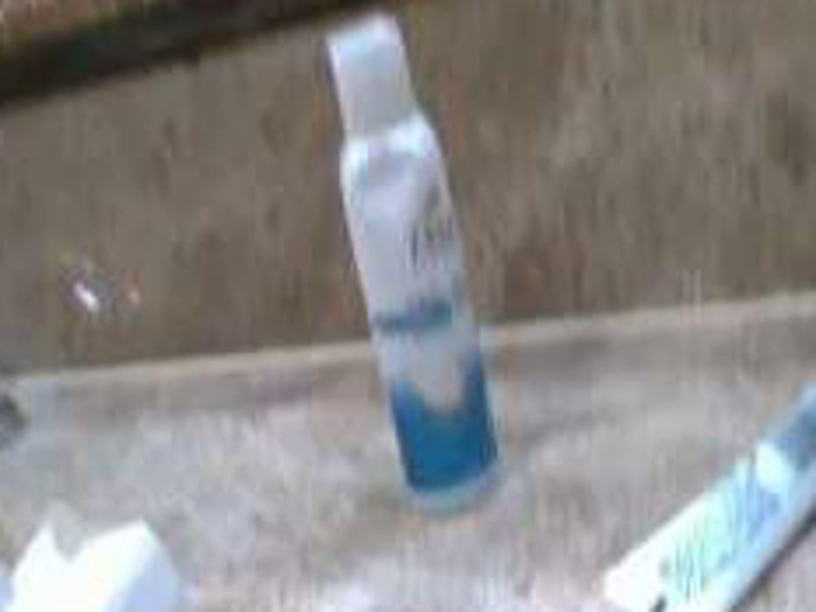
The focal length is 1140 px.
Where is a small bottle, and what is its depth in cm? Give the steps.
Location: (404, 222)
Edge pixels: (358, 273), (460, 251)
Span in the image = √((460 - 358)² + (273 - 251)²) = 104 px
Physical span ≈ 3.8 cm
Depth = focal length · physical span / span in the image = 1140 · 3.8 / 104 = 41.7 cm
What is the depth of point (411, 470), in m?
0.437
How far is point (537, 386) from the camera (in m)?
0.500
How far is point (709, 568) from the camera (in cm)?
34.2
